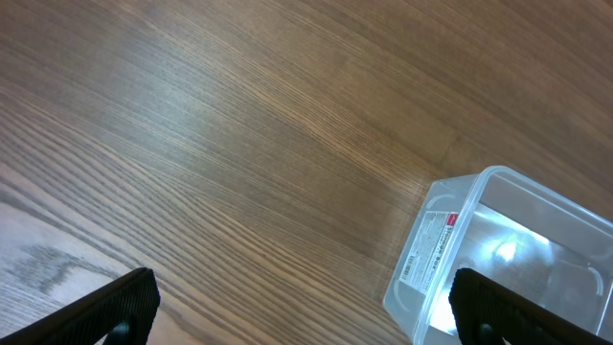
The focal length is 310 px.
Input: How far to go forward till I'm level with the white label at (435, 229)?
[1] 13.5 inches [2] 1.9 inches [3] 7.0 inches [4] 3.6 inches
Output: [3] 7.0 inches
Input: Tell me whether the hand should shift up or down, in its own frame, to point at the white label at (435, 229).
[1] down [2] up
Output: [1] down
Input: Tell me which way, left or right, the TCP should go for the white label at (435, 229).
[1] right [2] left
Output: [1] right
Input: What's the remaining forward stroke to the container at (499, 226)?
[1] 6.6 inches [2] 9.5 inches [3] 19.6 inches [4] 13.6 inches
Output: [2] 9.5 inches
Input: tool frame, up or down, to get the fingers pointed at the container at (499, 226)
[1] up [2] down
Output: [2] down
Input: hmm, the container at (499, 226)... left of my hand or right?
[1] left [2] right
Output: [2] right
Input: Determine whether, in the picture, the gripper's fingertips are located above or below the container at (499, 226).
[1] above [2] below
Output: [2] below
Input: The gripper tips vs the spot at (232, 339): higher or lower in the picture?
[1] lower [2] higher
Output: [2] higher
